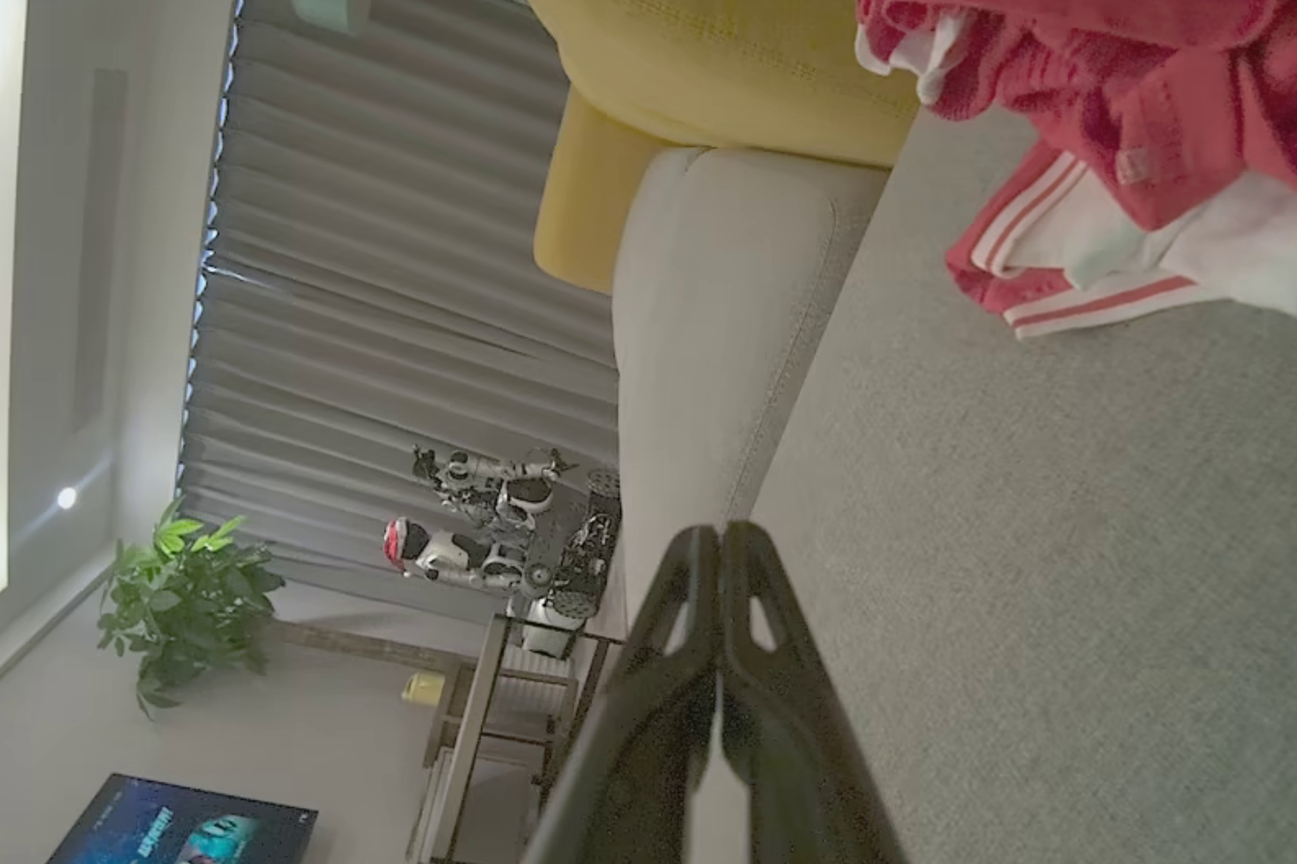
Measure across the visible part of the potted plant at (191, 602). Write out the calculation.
True size ≈ 75.2 cm
Opposite edges: (116, 652), (269, 553)
Size in the image = √((269 − 116)² + (652 − 553)²) = 182 px
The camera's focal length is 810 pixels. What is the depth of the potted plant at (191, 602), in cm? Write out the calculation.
Distance from the camera = focal length × true size / size in the image = 810 × 75.2 / 182 = 334.7 cm
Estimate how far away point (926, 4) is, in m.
0.18
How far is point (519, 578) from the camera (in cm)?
391.8
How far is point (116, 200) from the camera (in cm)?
336.9
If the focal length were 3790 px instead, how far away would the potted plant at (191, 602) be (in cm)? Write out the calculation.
Distance from the camera = focal length × true size / size in the image = 3790 × 75.2 / 182 = 1566.0 cm
